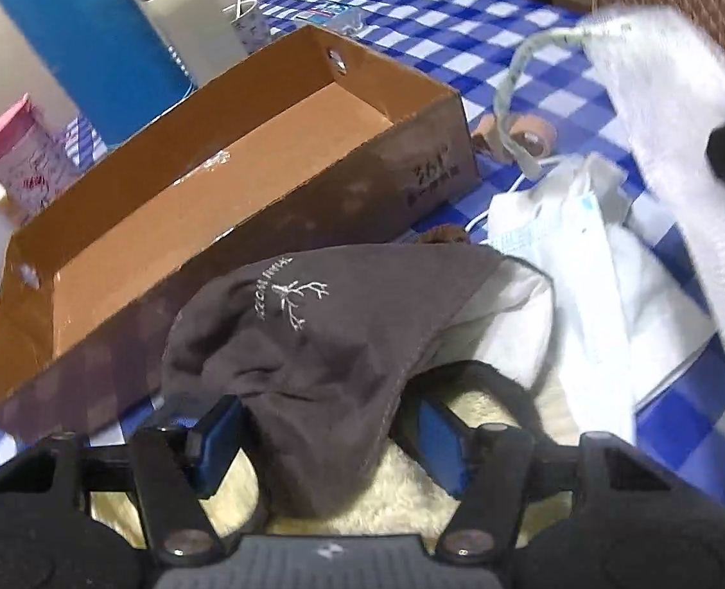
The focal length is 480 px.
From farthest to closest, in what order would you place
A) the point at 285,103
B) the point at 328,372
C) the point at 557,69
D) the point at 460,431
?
the point at 285,103
the point at 557,69
the point at 328,372
the point at 460,431

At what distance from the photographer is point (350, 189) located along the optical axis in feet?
0.783

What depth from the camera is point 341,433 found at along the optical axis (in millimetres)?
149

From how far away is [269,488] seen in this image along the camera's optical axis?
154mm

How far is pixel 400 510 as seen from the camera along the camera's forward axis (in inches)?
5.28

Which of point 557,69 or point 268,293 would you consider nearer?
point 268,293

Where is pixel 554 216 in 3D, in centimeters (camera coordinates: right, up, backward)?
(8.7, 3.5, -20.2)

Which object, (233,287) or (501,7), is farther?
(501,7)

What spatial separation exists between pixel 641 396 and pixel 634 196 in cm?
12.4

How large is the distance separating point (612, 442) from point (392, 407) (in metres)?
0.077

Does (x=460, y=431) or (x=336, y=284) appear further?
(x=336, y=284)

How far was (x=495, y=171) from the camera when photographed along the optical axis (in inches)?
11.17

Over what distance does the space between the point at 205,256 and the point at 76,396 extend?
12.0cm

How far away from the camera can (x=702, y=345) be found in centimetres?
17.4

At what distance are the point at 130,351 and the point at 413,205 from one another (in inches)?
6.98

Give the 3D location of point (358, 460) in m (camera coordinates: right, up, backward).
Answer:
(-0.001, -0.051, -0.143)

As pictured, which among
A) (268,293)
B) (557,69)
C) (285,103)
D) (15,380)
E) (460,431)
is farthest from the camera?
(285,103)

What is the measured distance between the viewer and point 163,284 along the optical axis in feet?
0.723

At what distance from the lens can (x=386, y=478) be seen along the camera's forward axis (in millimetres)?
138

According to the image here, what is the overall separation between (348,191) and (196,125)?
0.217 meters

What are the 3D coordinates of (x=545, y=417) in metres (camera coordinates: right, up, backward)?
(0.071, -0.047, -0.170)

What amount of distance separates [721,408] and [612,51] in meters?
0.150

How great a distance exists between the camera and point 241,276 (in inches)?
7.65
